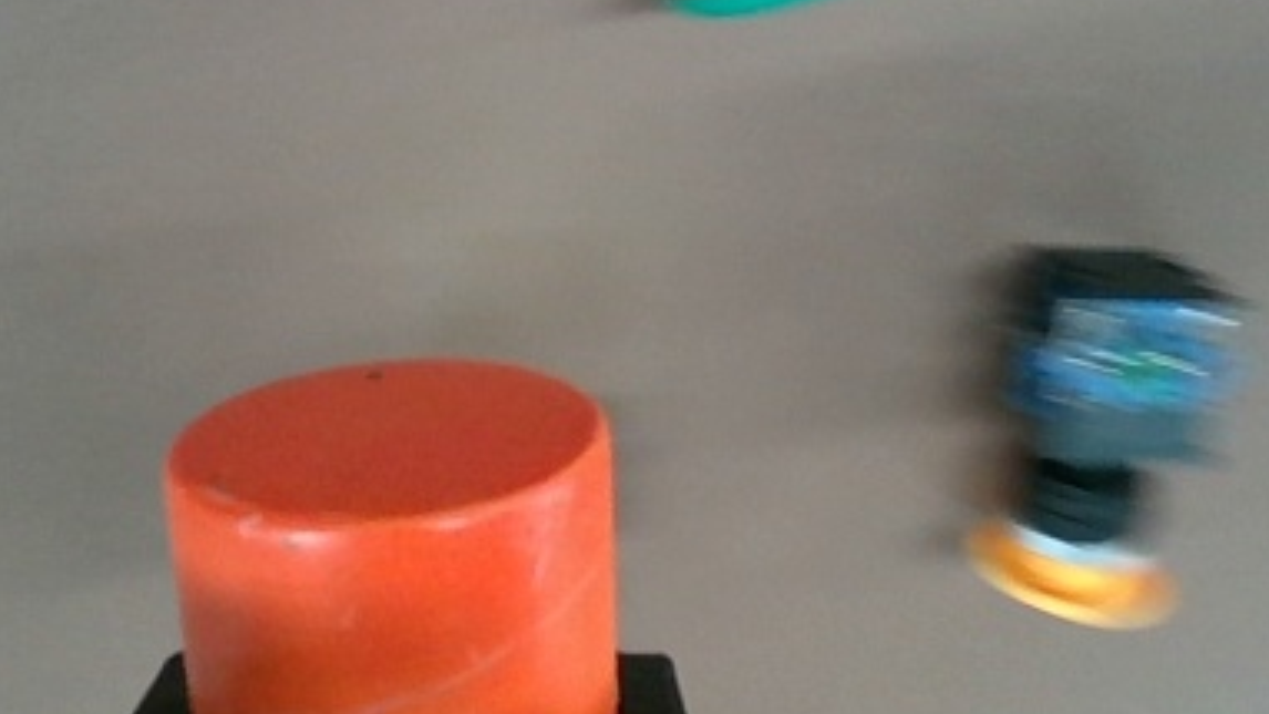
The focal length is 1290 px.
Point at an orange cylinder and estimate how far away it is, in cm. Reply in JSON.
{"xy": [393, 533], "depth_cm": 11.7}
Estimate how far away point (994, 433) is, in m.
0.302
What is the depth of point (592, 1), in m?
0.257
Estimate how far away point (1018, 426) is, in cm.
29.8
